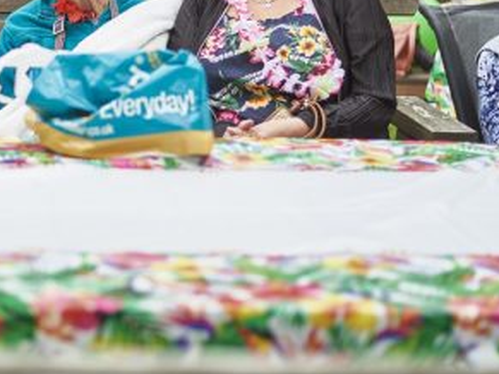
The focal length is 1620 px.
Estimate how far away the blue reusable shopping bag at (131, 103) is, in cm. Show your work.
Edge pixels: (27, 104), (209, 102)
Actual size ~ 35.6 cm
Apparent size = sqrt((209 - 27)**2 + (104 - 102)**2) = 182 px
Depth = focal length * actual size / apparent size = 1620 * 35.6 / 182 = 316.9 cm
